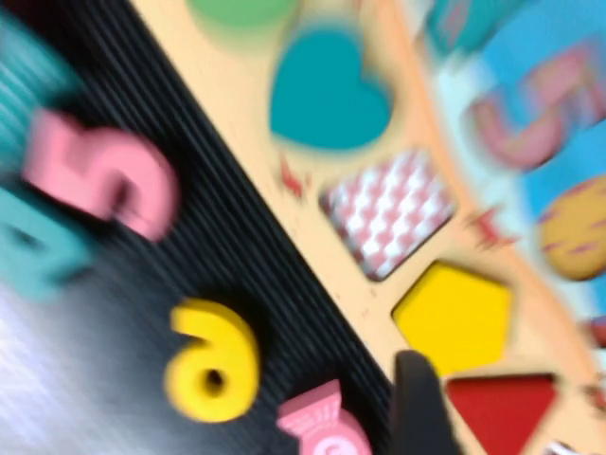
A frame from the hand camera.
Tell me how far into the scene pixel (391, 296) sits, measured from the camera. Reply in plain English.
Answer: The camera is 7.8 in from pixel (391, 296).
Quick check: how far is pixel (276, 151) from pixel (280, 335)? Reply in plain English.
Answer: Roughly 2.6 in.
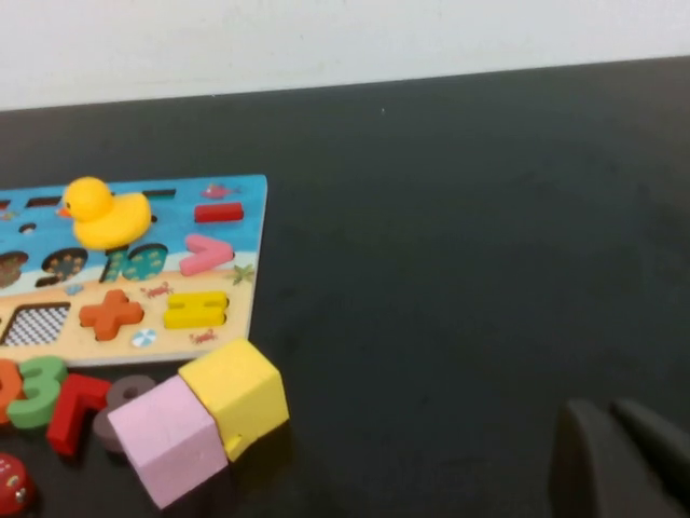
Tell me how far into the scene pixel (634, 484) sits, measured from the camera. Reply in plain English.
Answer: The camera is 3.3 in from pixel (634, 484).
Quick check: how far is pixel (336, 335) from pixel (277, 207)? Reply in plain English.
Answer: Roughly 5.0 in.
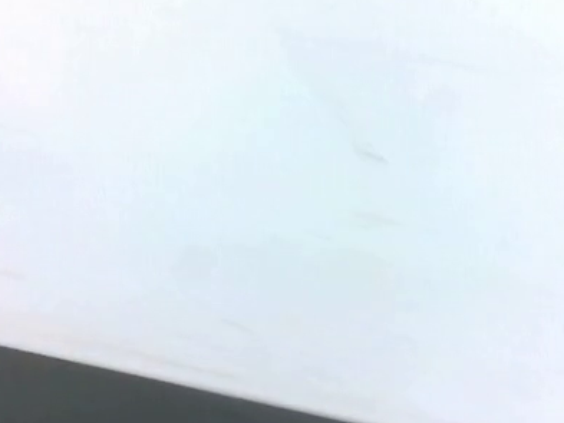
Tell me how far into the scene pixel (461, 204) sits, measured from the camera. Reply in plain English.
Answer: The camera is 21.4 in from pixel (461, 204).
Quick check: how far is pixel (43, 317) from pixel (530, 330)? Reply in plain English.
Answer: Roughly 13.5 in.
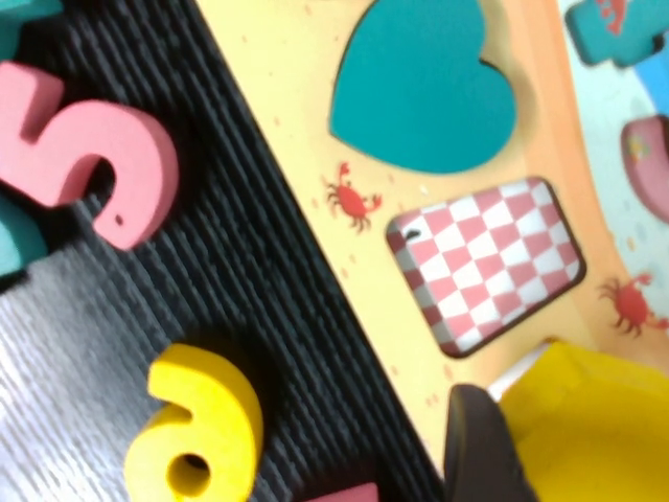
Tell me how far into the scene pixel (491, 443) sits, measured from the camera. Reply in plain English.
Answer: The camera is 3.5 in from pixel (491, 443).
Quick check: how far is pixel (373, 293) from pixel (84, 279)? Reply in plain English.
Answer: Roughly 2.6 in.
